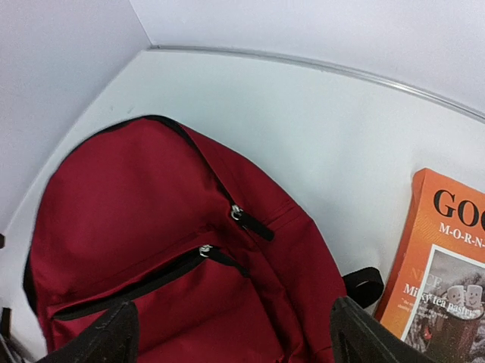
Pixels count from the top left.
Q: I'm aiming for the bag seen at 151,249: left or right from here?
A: left
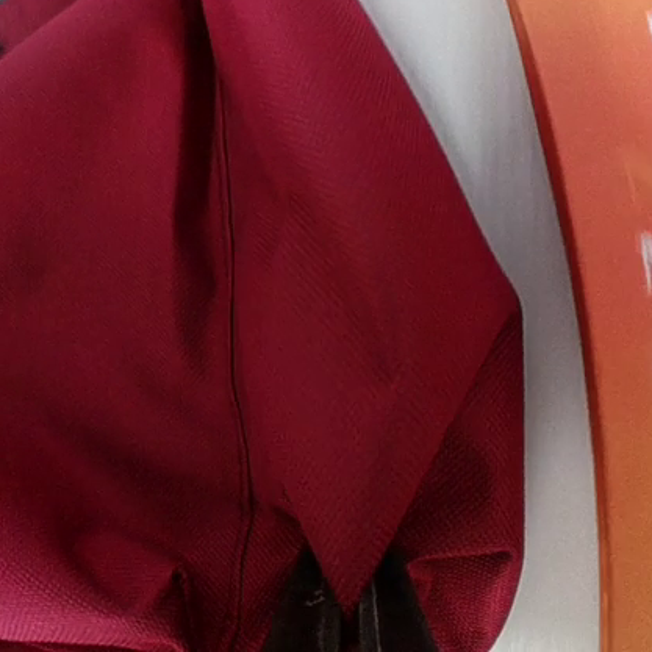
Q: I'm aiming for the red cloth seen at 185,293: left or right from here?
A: left
